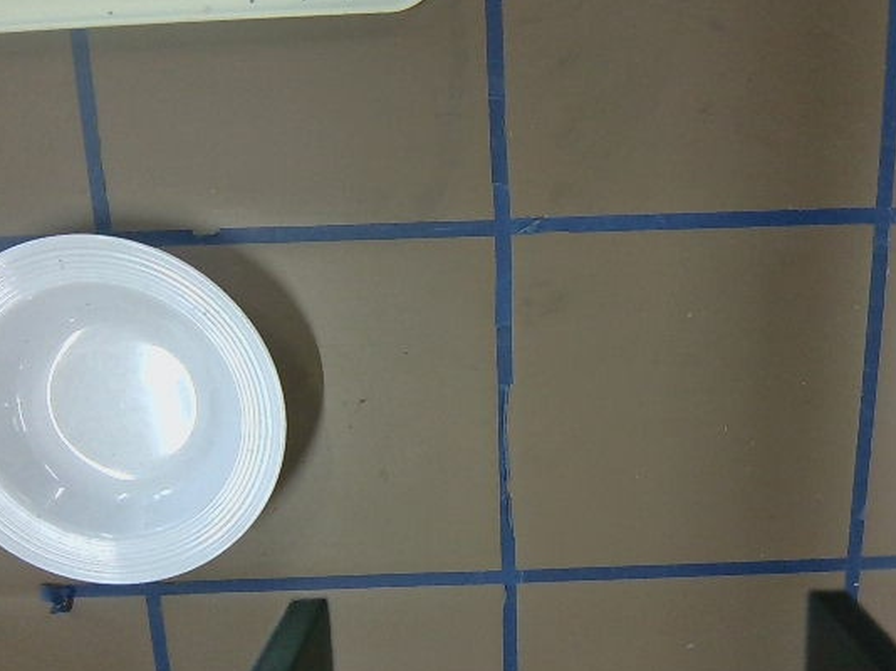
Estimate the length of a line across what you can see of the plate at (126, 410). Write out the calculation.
Actual size ≈ 21.8 cm
Opposite edges: (125, 240), (125, 582)
Size in the image = 582 - 240 = 342 px
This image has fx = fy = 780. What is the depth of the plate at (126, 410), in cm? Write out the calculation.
Distance = focal length · actual size / size in the image = 780 · 21.8 / 342 = 49.7 cm
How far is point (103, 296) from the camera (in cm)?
46.6
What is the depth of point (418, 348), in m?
0.50
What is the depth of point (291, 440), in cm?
51.3
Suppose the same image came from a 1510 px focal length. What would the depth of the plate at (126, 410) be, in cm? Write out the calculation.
Distance = focal length · actual size / size in the image = 1510 · 21.8 / 342 = 96.3 cm
